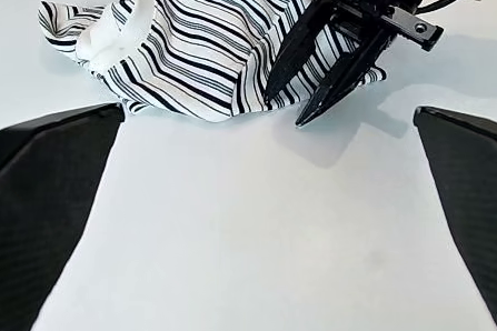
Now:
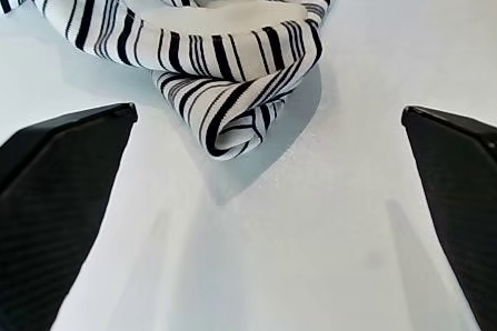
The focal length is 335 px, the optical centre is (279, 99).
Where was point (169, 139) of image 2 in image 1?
[362, 136]
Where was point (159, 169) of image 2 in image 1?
[355, 152]
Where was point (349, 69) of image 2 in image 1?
hidden
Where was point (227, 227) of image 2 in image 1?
[400, 199]
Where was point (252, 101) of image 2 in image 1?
moved
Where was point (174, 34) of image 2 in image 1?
moved
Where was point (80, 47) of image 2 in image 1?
moved
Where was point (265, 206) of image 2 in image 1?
[426, 196]
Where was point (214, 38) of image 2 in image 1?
moved
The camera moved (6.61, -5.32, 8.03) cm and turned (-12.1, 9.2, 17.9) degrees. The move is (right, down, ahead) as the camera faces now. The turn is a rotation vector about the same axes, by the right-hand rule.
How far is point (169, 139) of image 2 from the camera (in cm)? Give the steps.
Same point in image 1: (362, 136)
Lens distortion: small
With the camera's turn undone = (362, 136) rotated by (12.1, -9.2, -17.9) degrees = (304, 47)
Disparity in x = 304 - 169 = 135 px
Pixels from centre = 304 - 279 = 25 px
Depth = (focal length * move right - pixels from centre * move ahead) / disparity = (335 * 6.61 - 25 * 8.03) / 135 = (2214.35 - 200.75) / 135 = 2013.6 / 135 = 14.9 cm
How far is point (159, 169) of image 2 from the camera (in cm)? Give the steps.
Same point in image 1: (355, 152)
Lens distortion: small
With the camera's turn undone = (355, 152) rotated by (12.1, -9.2, -17.9) degrees = (302, 64)
Disparity in x = 302 - 159 = 143 px
Pixels from centre = 302 - 279 = 23 px
Depth = (focal length * move right - pixels from centre * move ahead) / disparity = (335 * 6.61 - 23 * 8.03) / 143 = (2214.35 - 184.69) / 143 = 2029.66 / 143 = 14.2 cm
